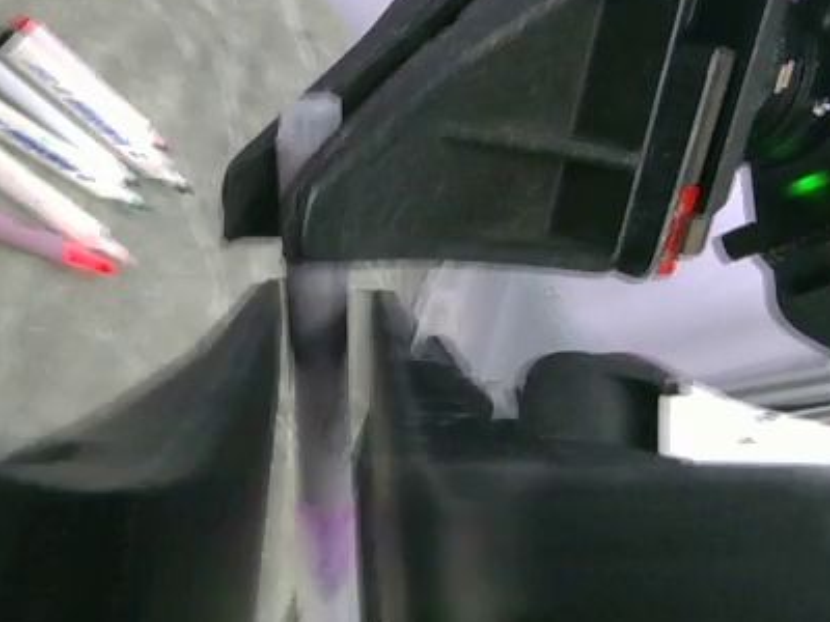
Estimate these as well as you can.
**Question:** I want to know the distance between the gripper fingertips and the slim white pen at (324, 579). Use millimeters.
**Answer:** 56

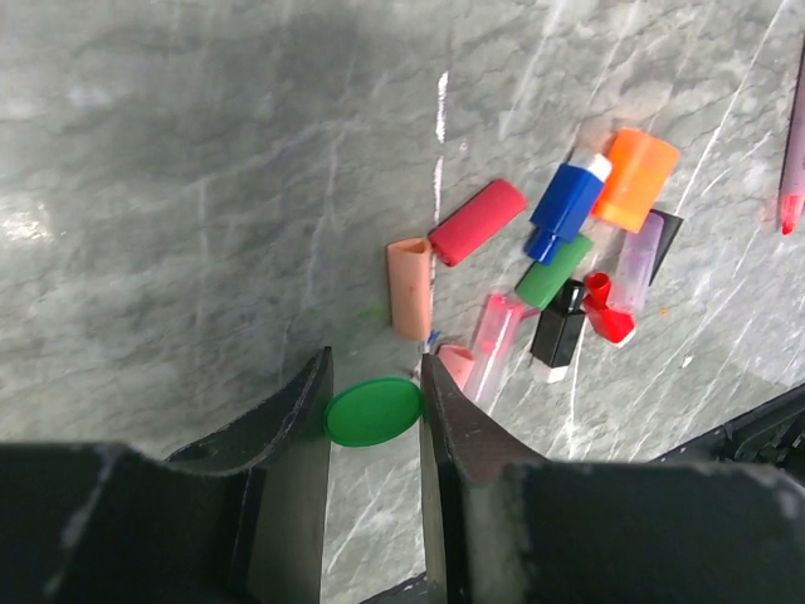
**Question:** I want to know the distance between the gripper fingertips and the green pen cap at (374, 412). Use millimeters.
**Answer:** 22

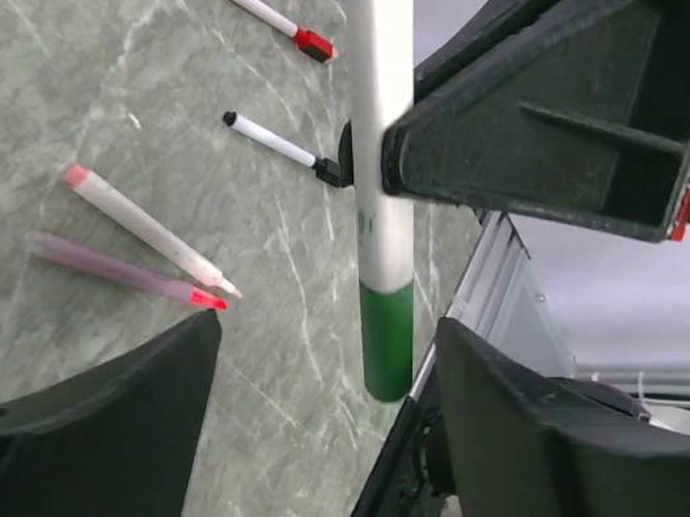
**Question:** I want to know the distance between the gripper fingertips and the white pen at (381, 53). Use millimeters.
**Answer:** 80

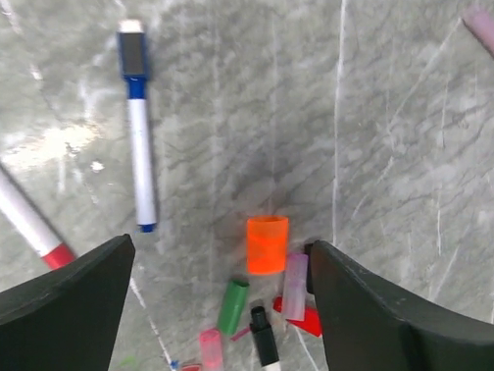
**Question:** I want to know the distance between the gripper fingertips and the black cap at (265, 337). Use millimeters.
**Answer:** 101

